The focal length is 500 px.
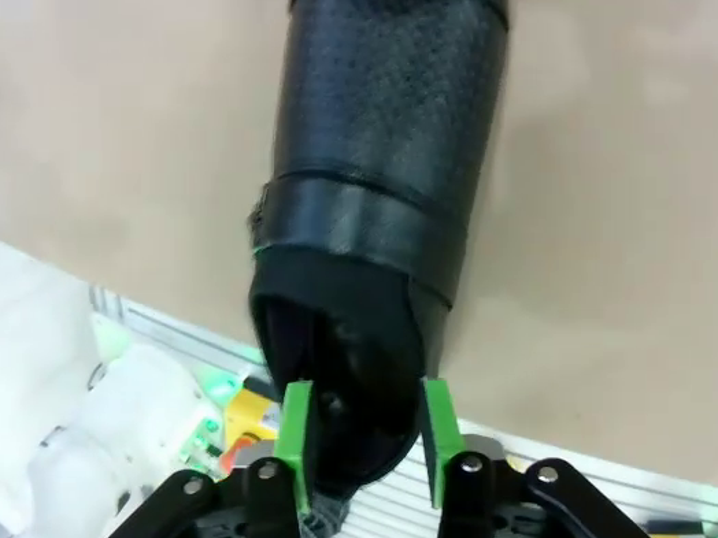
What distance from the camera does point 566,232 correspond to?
0.21 m

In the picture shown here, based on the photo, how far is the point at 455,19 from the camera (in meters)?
0.14

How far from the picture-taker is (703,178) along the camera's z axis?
17.1 centimetres

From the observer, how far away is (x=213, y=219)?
0.905ft

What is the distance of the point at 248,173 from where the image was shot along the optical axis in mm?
252

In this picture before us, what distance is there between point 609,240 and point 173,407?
1.639 feet

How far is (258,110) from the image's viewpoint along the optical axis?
0.762ft

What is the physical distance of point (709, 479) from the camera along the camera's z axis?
0.24 meters

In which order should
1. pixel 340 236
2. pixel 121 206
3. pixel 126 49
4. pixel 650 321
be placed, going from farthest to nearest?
pixel 121 206
pixel 126 49
pixel 650 321
pixel 340 236

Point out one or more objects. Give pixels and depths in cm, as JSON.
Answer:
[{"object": "black shoe", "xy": [382, 137], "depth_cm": 14.6}]

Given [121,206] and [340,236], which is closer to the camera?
[340,236]

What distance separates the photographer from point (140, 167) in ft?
0.91

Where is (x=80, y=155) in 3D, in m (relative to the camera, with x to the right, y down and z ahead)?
(-0.188, -0.076, 0.293)

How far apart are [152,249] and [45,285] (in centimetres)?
154.9

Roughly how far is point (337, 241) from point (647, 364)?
18.0 centimetres

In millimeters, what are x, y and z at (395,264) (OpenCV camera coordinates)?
(11, -1, 147)

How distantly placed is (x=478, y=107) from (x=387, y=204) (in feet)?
0.16

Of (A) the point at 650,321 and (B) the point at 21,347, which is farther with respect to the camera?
(B) the point at 21,347
